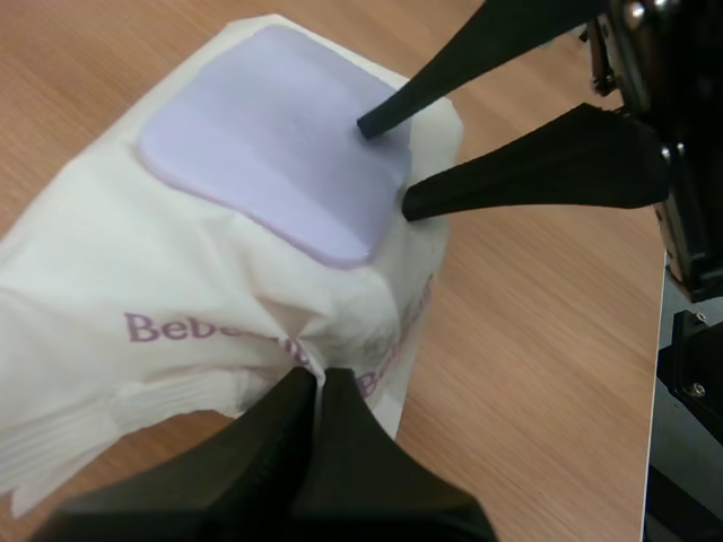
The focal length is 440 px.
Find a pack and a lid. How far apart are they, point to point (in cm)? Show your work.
Pack: at (171, 294), depth ≈ 11.1 cm
Lid: at (277, 141), depth ≈ 13.6 cm
Difference in the image plane ≈ 5.1 cm
Depth difference = 13.6 − 11.1 = 2.5 cm
Distance = √(difference in the image plane² + depth difference²) = √(5.1² + 2.5²) = 5.7 cm
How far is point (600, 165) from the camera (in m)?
0.120
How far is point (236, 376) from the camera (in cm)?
12.7
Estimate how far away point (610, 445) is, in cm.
22.8
